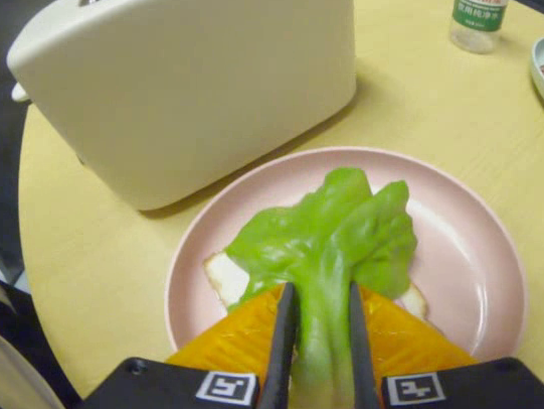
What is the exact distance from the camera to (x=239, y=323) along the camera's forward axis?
11.4cm

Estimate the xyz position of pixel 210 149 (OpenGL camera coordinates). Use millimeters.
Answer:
(-43, 41, -220)

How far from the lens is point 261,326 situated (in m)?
0.11

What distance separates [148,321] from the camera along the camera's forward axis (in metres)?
0.21

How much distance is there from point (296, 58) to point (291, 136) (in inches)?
2.99

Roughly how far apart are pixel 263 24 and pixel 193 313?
0.19 m

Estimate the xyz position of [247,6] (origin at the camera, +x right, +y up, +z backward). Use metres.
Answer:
(-0.018, 0.116, -0.143)

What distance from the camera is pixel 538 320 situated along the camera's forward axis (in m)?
0.15

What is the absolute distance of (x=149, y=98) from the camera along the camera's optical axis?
165 millimetres

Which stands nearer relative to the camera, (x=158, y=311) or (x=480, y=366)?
(x=480, y=366)

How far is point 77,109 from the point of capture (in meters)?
0.15

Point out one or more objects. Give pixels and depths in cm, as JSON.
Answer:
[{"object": "cream toaster", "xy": [195, 66], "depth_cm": 16.2}, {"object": "pink plate", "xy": [475, 258], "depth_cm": 17.0}, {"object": "leafy greens", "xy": [330, 237], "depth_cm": 14.9}]

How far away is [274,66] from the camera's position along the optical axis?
0.19 m

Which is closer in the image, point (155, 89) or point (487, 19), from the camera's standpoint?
point (155, 89)

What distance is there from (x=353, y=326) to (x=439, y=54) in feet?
1.11

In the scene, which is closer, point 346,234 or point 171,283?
point 346,234

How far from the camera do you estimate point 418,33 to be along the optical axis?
32.0 cm

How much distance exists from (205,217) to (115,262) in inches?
4.32
